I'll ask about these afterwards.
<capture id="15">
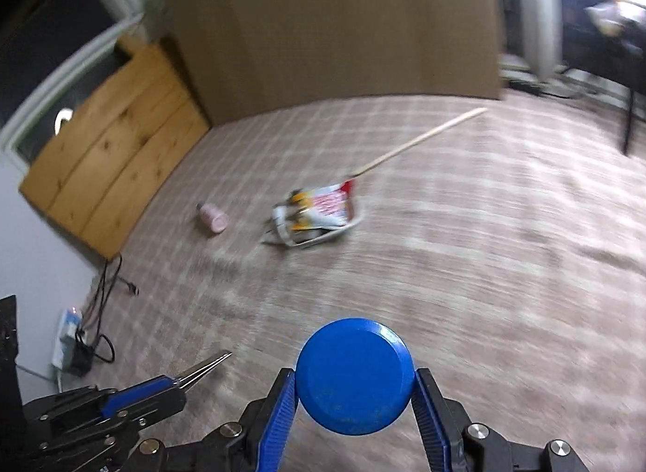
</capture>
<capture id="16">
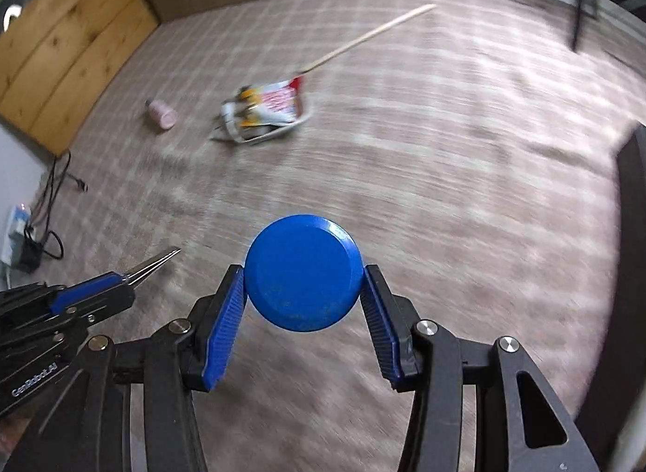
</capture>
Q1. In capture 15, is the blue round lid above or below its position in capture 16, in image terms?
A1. below

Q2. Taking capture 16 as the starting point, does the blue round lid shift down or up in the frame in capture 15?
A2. down

